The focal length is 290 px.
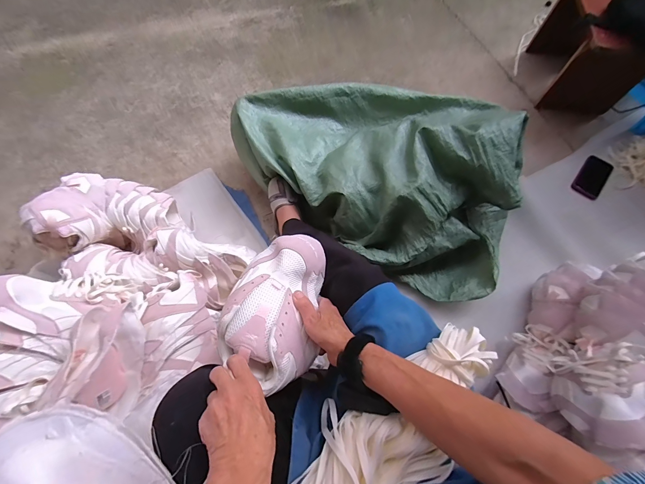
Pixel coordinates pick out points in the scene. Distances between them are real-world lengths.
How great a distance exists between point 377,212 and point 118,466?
0.652m

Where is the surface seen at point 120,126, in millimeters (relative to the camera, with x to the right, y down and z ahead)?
(-773, -440, 1091)

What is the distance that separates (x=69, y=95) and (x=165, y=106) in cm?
42.8

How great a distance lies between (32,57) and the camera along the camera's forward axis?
1268 millimetres

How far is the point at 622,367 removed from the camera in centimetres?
49.1

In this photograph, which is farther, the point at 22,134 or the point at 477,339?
the point at 22,134

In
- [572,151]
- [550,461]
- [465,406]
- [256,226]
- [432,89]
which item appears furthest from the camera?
[432,89]

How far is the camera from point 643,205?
96.0cm

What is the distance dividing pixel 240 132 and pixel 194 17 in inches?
42.93

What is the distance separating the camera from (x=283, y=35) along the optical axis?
1.362 meters

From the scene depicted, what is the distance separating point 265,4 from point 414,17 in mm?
790

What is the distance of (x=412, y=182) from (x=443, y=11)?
1.399 m

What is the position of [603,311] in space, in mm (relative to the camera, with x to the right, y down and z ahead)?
(553, 136, 564)

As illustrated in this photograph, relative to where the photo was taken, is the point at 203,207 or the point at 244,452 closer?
the point at 244,452

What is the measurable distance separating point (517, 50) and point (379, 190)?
128.7cm

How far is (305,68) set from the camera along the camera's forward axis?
4.033ft

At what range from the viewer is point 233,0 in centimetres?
150.9

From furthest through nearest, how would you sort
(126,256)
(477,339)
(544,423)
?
(126,256)
(544,423)
(477,339)

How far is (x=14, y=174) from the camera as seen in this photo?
3.160ft

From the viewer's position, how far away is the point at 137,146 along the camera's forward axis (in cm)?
105.2

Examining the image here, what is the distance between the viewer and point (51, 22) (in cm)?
139.9

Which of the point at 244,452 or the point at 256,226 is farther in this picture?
the point at 256,226

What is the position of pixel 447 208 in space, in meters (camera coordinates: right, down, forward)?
(0.308, -0.083, 0.709)
